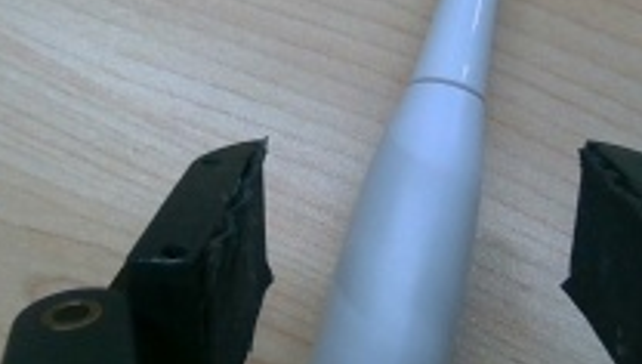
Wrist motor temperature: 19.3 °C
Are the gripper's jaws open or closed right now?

They are open.

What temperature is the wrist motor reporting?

19.3 °C

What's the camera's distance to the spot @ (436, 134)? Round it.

~13 cm.

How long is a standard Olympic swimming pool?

A standard Olympic swimming pool is 50 metres long.

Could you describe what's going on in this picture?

Two black gripper jaws reach in from the left and right over a surface with a light wood grain. Between them lies a smooth, pale, tapered object with a thin dark seam near its narrower end. Nothing is being held yet.

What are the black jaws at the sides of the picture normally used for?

They are used to grasp and hold objects.

